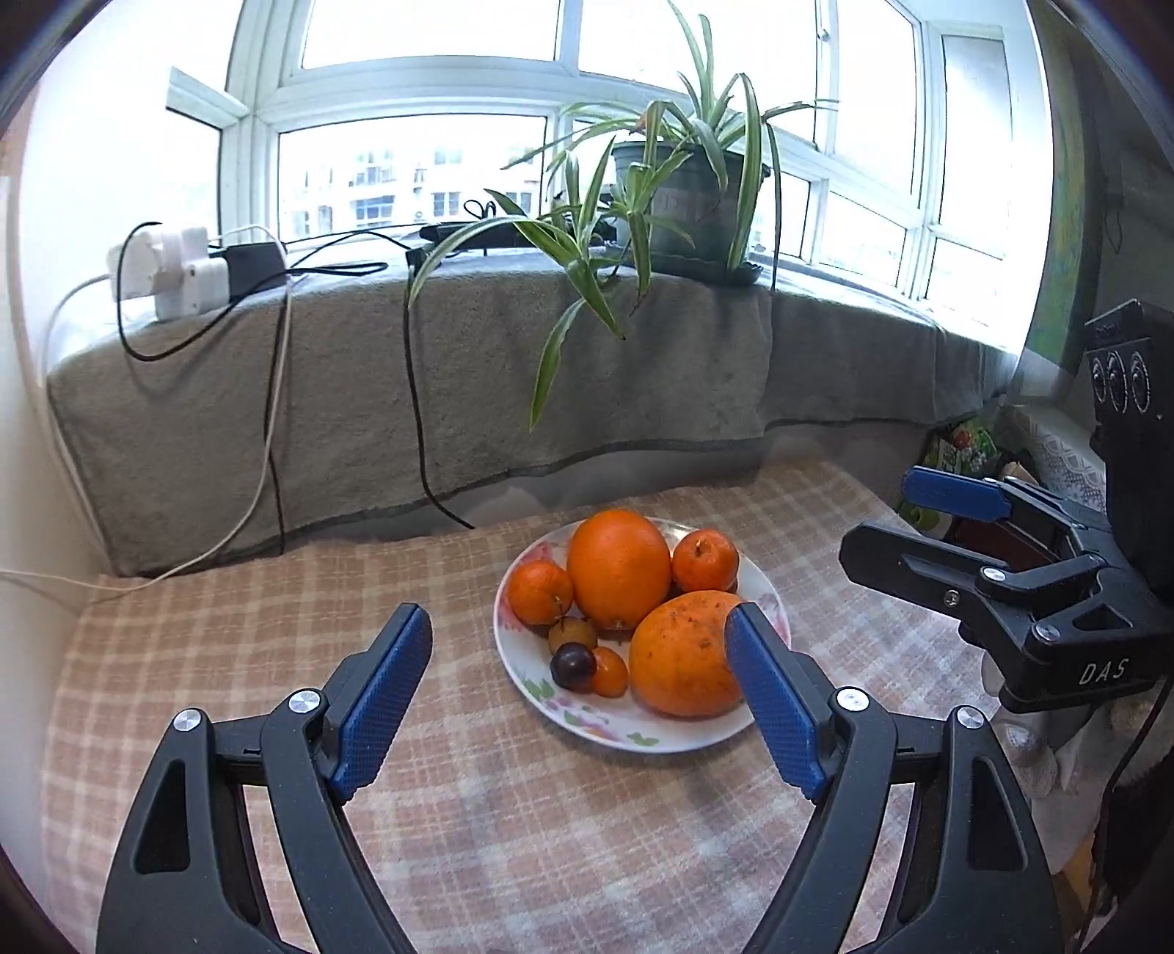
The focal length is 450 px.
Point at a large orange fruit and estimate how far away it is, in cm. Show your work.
Location: (617, 555)
Endpoints: (573, 583), (669, 554)
Size in the image = sqrt((669 - 573)**2 + (583 - 554)**2) = 100 px
Actual size ~ 5.9 cm
Depth = focal length * actual size / size in the image = 450 * 5.9 / 100 = 26.6 cm
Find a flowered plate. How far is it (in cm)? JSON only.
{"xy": [617, 723], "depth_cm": 20.4}
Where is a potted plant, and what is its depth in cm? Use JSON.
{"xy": [679, 207], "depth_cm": 31.5}
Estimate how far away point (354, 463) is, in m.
0.313
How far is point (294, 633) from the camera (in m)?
0.249
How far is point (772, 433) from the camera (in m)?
0.473
